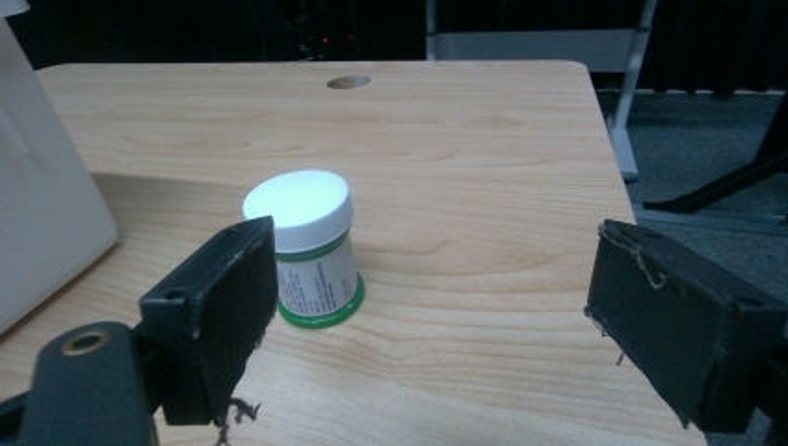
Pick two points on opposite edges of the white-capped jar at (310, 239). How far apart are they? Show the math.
Real span ≈ 6.5 cm
Edges: (286, 173), (339, 319)
Span in pixels = √((339 - 286)² + (319 - 173)²) = 155 px
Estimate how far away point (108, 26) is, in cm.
142.3
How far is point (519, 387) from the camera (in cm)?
14.3
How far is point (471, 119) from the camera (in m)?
0.338
